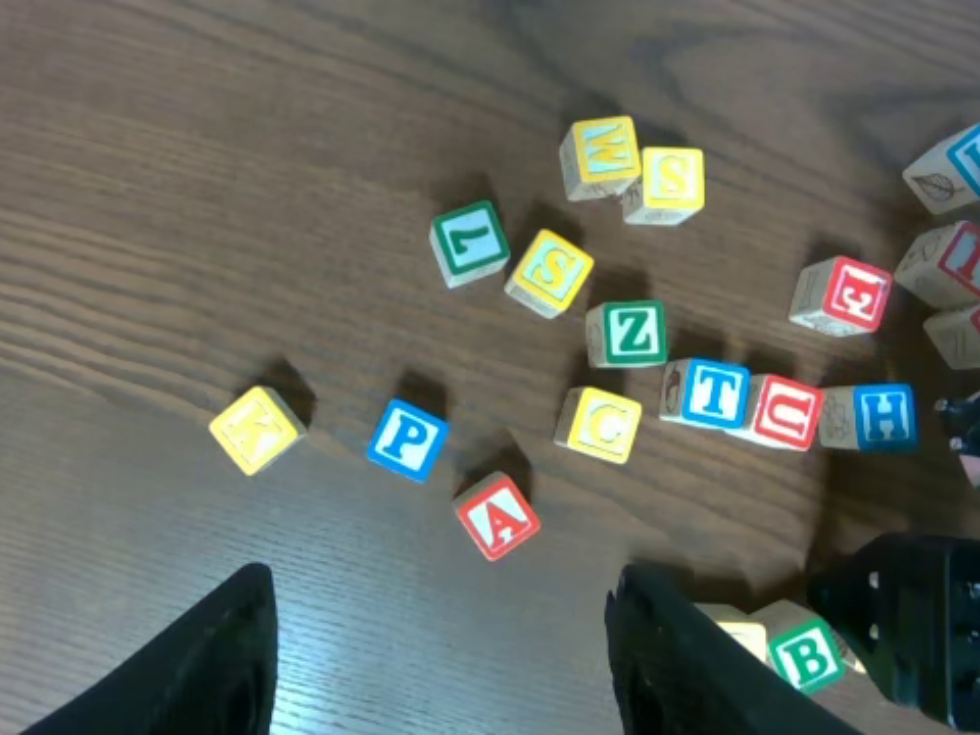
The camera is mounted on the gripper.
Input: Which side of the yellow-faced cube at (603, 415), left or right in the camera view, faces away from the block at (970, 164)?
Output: left
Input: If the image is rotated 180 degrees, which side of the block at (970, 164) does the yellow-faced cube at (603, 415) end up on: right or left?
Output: right
